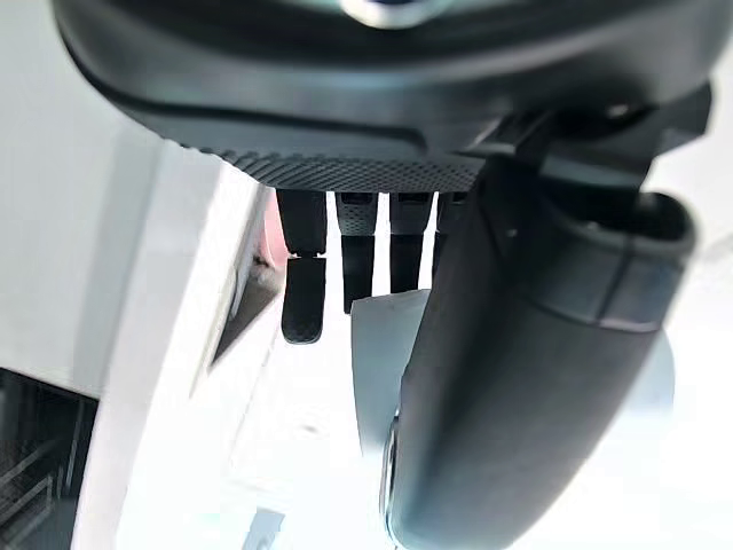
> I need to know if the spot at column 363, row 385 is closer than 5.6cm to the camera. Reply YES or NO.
NO
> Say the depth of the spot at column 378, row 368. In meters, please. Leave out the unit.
0.129
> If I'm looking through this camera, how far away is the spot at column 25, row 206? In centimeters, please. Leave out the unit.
26.7
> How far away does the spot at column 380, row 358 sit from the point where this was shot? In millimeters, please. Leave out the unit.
131
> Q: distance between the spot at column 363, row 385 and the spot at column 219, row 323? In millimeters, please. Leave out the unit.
275
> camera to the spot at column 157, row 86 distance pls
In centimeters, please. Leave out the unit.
4.4
